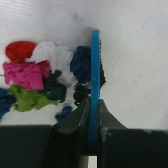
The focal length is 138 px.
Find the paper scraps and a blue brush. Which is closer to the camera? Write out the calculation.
Paper scraps: at (26, 75), depth ≈ 17.8 cm
Blue brush: at (95, 63), depth ≈ 13.4 cm
Comparison: 13.4 < 17.8
Closer: blue brush
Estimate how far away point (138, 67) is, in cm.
26.1
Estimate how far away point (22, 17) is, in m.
0.17
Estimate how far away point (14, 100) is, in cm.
19.9
